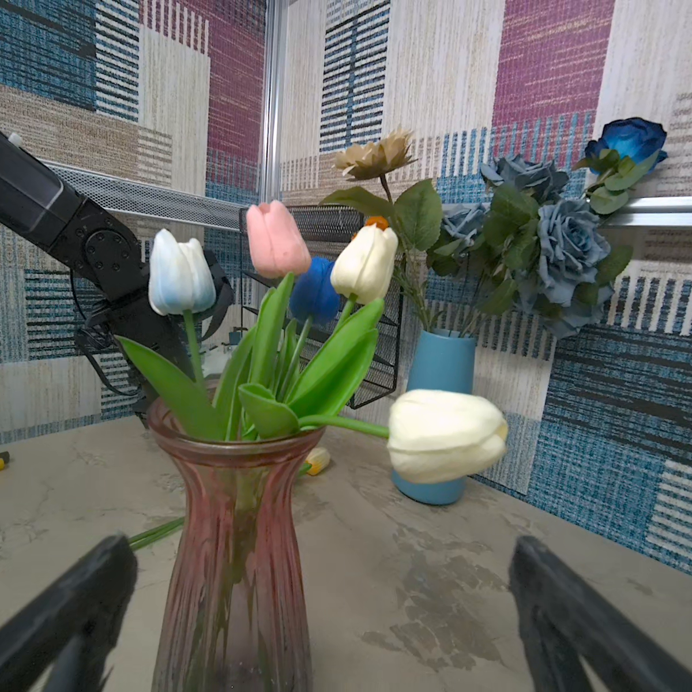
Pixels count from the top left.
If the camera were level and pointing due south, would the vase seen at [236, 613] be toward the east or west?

East.

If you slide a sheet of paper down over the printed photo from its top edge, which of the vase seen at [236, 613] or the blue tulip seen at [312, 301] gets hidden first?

The blue tulip.

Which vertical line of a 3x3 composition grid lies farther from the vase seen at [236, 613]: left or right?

Right.

